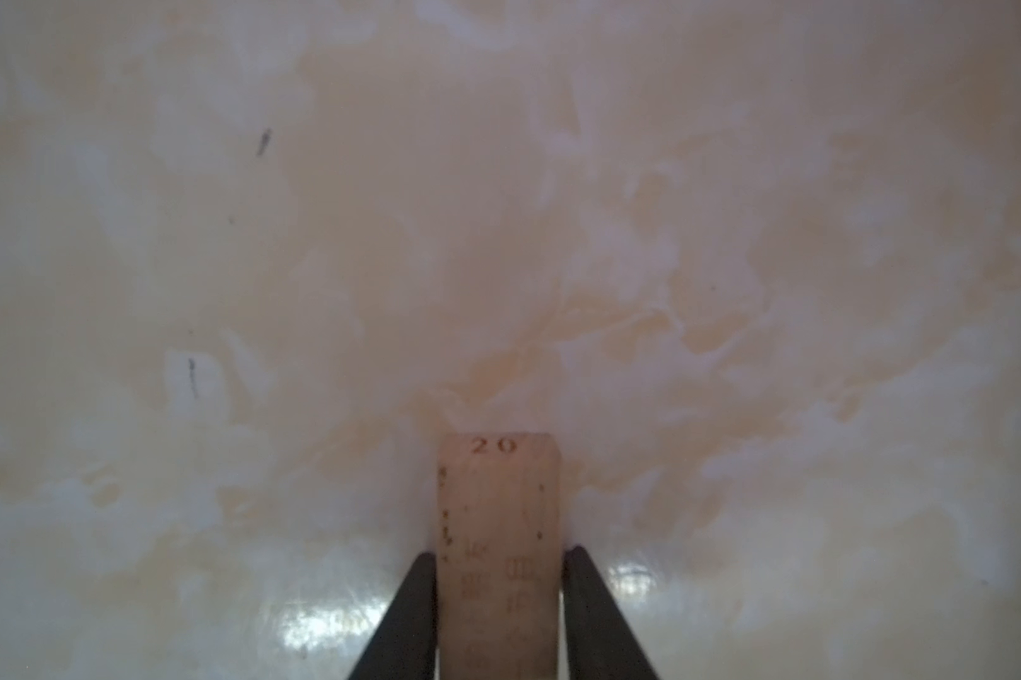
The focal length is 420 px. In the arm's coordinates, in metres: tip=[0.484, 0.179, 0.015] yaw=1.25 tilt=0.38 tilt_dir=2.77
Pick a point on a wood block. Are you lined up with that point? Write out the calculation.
Wood block: at (501, 490)
Spot straight below the gripper: (497, 574)
Offset right in the image ≈ 0.000 m
Offset up in the image ≈ 0.024 m
Image right, in the arm's axes = (cos(yaw), sin(yaw)) = (cos(1.25), sin(1.25)) = (0.315, 0.949)
Image up, in the arm's axes = (-sin(yaw), cos(yaw)) = (-0.949, 0.315)
Move = offset right × image right + offset up × image up = 0.000 × (0.315, 0.949) + 0.024 × (-0.949, 0.315) = (-0.023, 0.008) m
Goal = tip + move = (0.484, 0.179) + (-0.023, 0.008) = (0.461, 0.187) m
Length of the move = √((-0.023)² + 0.008²) = 0.024 m
Lined up (within 0.02 m)? 0.024 ≥ 0.02, so no
